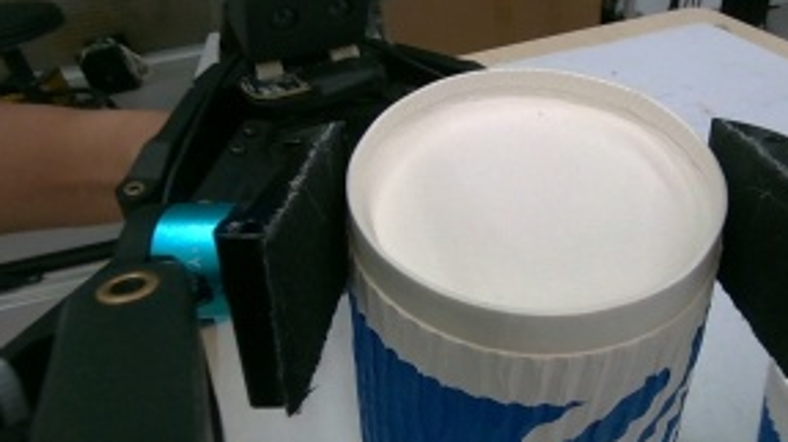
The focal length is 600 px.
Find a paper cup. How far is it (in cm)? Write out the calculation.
Location: (539, 196)
Edges: (352, 299), (707, 299)
Apparent size = 707 − 352 = 355 px
Actual size ≈ 5.3 cm
Distance from the camera = focal length × actual size / apparent size = 600 × 5.3 / 355 = 9.0 cm
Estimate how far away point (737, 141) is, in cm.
9.8
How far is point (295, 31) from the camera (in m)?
0.191
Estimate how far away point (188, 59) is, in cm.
212.7
